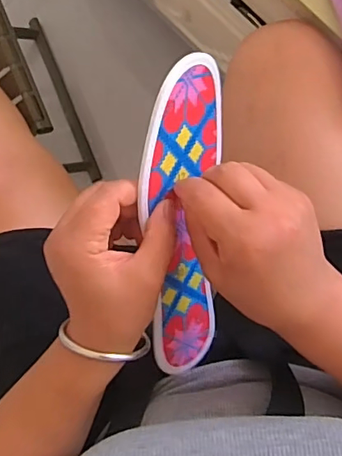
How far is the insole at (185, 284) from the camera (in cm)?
36.8
